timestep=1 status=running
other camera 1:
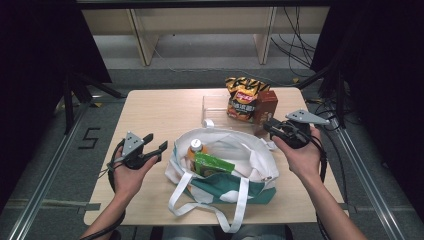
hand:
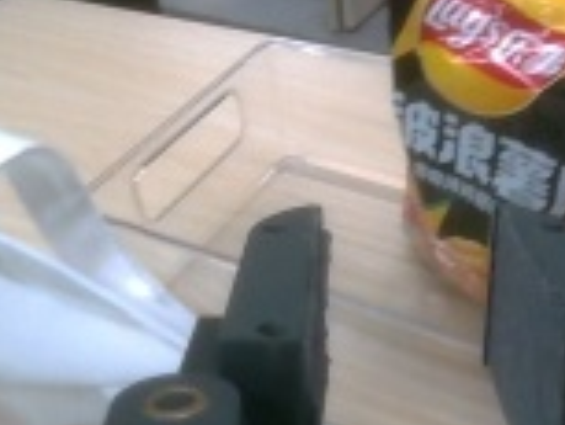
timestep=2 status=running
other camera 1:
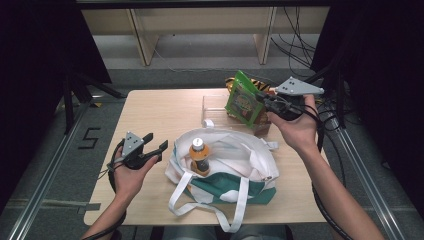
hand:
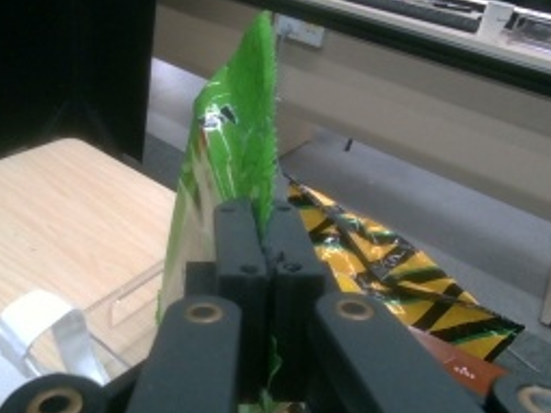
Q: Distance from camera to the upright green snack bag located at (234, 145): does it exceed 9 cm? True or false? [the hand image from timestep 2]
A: True
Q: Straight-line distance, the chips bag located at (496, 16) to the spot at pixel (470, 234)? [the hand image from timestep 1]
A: About 8.0 cm
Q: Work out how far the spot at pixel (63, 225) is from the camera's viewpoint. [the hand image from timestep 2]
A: About 51.6 cm
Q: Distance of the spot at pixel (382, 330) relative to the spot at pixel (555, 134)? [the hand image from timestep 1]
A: About 14.7 cm
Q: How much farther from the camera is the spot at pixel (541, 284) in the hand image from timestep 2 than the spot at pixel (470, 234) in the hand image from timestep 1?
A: 147.1 cm
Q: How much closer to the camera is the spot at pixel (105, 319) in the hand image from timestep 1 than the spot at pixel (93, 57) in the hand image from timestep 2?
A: 116.4 cm
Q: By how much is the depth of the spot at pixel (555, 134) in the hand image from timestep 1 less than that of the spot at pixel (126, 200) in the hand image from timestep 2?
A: 33.9 cm
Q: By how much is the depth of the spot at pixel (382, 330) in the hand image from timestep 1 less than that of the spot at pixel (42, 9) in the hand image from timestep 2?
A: 94.5 cm
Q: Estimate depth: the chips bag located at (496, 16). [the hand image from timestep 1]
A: About 25.7 cm
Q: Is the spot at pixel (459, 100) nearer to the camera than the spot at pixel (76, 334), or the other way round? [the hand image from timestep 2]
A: The spot at pixel (76, 334)
